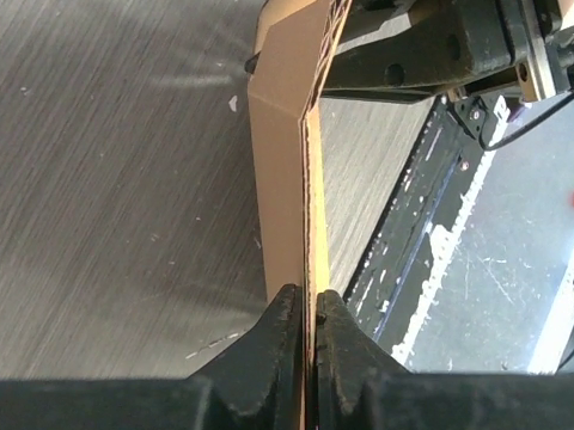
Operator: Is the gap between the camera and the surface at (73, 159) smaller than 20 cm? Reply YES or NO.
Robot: NO
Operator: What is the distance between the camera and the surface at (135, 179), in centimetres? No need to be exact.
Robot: 33 cm
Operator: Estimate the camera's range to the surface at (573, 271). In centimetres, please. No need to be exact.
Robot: 82 cm
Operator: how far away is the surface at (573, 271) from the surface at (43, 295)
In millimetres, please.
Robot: 798 mm
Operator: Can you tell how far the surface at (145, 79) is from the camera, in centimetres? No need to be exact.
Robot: 32 cm
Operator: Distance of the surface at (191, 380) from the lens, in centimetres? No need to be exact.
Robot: 4 cm
